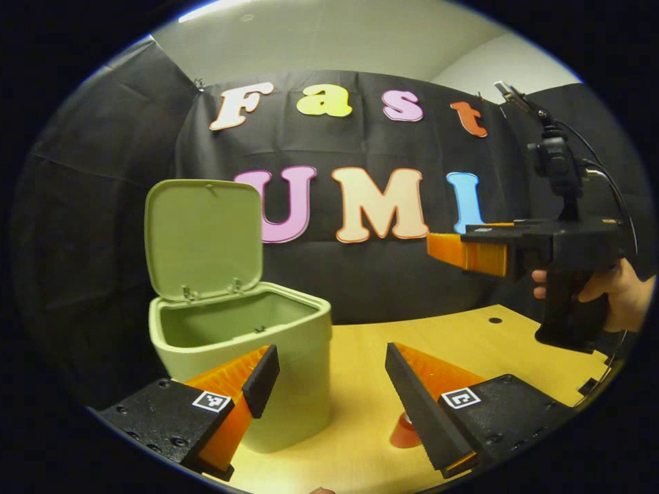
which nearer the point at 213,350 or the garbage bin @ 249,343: The point at 213,350
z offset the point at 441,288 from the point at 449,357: 29.9 centimeters
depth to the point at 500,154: 65.4 centimeters
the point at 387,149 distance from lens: 70.2 centimeters
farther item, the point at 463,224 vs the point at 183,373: The point at 463,224
